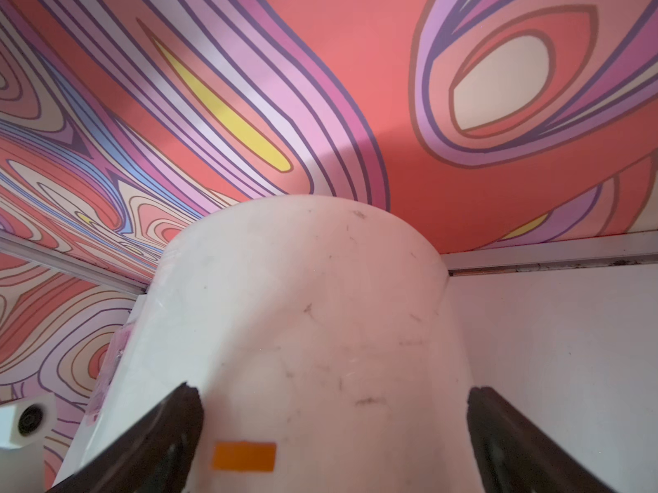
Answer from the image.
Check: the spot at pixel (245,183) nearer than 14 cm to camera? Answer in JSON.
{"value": false}
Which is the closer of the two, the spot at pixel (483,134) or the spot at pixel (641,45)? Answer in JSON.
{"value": "spot at pixel (641,45)"}
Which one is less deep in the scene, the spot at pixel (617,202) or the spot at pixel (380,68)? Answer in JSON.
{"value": "spot at pixel (380,68)"}
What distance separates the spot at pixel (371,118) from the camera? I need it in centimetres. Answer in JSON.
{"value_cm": 22.4}
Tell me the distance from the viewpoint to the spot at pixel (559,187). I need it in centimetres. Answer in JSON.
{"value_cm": 23.8}
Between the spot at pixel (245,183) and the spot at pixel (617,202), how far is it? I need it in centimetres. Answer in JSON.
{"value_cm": 37.1}
